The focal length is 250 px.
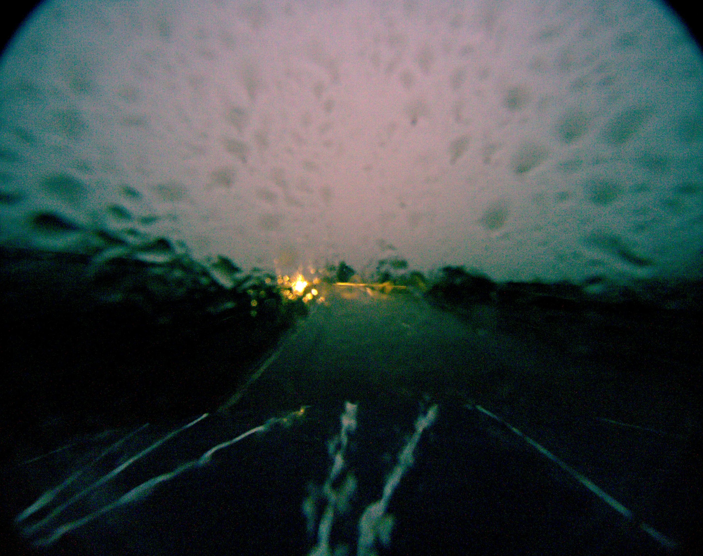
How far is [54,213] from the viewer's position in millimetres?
23530

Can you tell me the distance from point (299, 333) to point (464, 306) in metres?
8.35

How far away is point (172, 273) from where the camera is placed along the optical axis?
18.3ft

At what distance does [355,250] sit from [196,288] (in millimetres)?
5363

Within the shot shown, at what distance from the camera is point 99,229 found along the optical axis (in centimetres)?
2767

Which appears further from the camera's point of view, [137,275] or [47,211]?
[47,211]

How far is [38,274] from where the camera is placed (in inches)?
126

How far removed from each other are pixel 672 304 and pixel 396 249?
733 cm

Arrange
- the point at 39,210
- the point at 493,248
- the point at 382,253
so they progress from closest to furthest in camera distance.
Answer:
1. the point at 493,248
2. the point at 382,253
3. the point at 39,210

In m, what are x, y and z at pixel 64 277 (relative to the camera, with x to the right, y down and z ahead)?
(-4.09, -0.04, 3.50)

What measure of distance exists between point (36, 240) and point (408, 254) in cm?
3605

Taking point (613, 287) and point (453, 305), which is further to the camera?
point (453, 305)

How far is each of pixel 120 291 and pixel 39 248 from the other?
27.6 m

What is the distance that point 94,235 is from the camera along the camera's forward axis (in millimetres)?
28749

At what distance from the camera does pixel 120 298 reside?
4288 millimetres

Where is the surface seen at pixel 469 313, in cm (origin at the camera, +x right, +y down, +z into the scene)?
(509, 141, 1077)

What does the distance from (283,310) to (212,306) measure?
4.63 m

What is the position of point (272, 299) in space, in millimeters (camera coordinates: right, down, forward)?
(-4253, 979, 12995)

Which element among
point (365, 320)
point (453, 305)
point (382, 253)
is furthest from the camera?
point (453, 305)

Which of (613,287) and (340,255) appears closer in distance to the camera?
(340,255)

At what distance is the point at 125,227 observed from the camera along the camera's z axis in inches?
1117

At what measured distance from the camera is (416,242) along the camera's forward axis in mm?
2804

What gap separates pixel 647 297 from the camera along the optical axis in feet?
19.5
